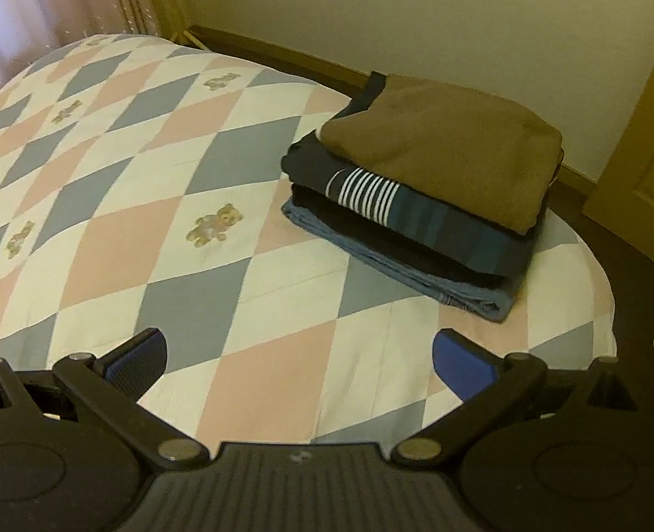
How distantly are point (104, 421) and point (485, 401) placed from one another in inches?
2.96

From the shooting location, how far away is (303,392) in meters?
0.45

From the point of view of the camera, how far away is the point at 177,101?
720 millimetres

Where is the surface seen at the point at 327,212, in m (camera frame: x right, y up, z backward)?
(0.001, 0.071, -0.536)

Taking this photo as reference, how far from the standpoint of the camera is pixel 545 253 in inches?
21.48

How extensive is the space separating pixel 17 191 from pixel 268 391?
67.4cm

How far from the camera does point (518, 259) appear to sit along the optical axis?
406mm

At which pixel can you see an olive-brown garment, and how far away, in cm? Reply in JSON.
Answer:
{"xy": [445, 141], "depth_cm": 42.2}

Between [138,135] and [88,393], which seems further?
[138,135]

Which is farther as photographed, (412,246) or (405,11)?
(405,11)

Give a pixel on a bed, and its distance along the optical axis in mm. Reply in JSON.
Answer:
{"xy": [100, 191], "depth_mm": 597}

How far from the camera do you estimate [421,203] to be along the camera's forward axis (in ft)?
1.44

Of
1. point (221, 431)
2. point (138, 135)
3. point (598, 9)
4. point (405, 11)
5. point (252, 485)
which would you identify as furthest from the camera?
point (405, 11)

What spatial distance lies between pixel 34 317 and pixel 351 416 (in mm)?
489

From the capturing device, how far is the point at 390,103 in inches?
19.34

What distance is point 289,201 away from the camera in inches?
22.55

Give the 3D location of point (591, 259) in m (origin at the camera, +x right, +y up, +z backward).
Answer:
(0.438, -0.002, -0.569)

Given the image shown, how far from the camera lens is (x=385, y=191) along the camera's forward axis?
1.497 ft

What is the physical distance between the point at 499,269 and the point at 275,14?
175.0 cm
